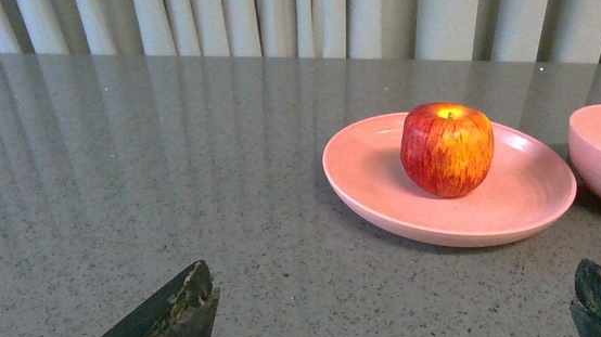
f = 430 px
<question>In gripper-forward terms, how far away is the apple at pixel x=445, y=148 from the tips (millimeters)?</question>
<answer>approximately 185 mm</answer>
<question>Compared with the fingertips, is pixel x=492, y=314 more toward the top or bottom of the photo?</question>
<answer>bottom</answer>
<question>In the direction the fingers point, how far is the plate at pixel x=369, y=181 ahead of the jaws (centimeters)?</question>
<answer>approximately 22.4 cm</answer>
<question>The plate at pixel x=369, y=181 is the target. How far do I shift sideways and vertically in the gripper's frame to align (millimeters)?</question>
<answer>right: 10 mm, down: 111 mm</answer>
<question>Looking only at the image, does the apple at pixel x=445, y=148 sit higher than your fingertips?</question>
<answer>yes</answer>
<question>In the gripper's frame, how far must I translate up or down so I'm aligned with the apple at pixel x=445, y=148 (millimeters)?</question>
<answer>down: 62 mm</answer>
